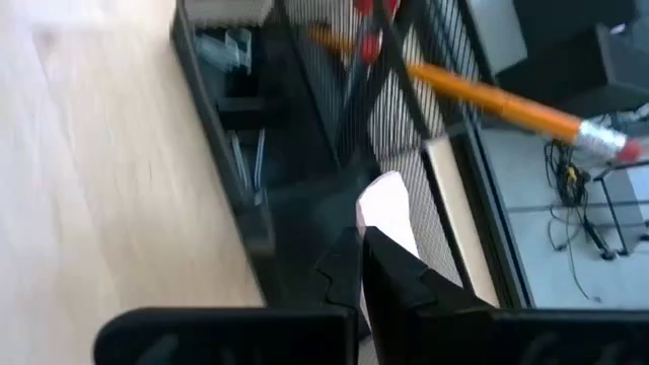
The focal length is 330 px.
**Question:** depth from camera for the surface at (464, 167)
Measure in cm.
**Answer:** Roughly 27.0 cm.

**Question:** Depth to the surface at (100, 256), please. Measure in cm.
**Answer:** I'd say 14.5 cm.

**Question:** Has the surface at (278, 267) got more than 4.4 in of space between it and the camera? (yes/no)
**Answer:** Yes.

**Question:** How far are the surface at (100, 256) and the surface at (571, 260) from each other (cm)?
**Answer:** That's roughly 238.1 cm.

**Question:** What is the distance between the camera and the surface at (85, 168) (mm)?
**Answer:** That's 147 mm.

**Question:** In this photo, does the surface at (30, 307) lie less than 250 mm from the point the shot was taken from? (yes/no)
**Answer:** Yes.

